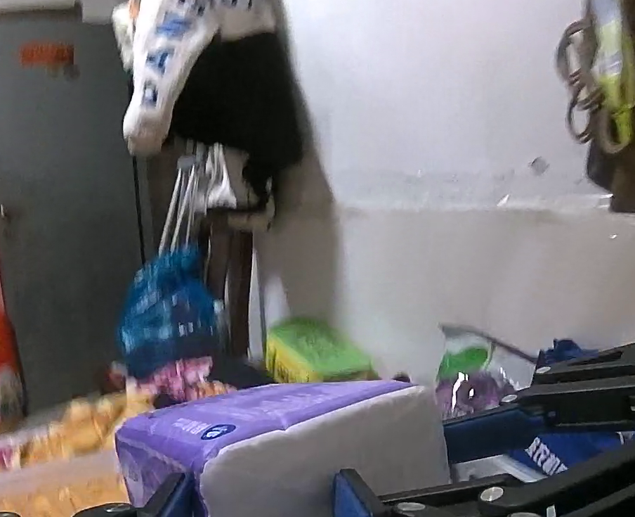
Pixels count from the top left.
Point column 318, row 245 to the purple tissue pack at column 304, row 463, how far? Reply in plain English. Straight line: 124.6 centimetres.
If I'm looking through this camera, how far away is the purple tissue pack at column 304, row 463? Reply in plain English. It's roughly 13.8 centimetres from the lens.
Let me know the depth of point column 314, row 122. Reply in plain English. About 133.5 centimetres from the camera.
Calculate the distance from point column 176, row 14 to point column 470, row 172. Reply in plain English. 72.2 centimetres or so.
Between point column 318, row 245 and point column 470, row 172, what's closest to the camera? Reply in plain English. Closer: point column 470, row 172
Of point column 176, row 14 and point column 76, row 96, which sits deeper in the scene? Reply in plain English. I'd go with point column 76, row 96.
how far away is point column 324, row 426 from the camera in this shot
Reply in plain English. Roughly 14.6 centimetres from the viewpoint.
